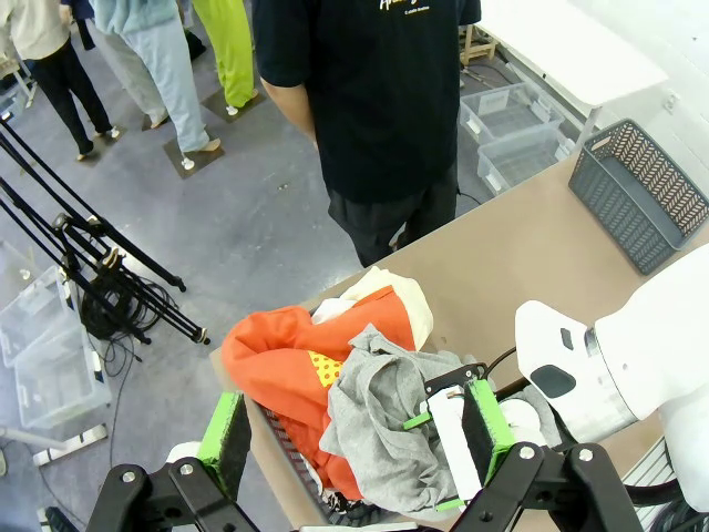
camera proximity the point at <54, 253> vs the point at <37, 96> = the point at <54, 253>
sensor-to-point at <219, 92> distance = 240 centimetres
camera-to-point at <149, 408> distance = 148 centimetres
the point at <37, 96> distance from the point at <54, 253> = 237 centimetres
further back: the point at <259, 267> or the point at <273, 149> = the point at <273, 149>
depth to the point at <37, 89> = 298 centimetres
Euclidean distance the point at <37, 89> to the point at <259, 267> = 371 centimetres
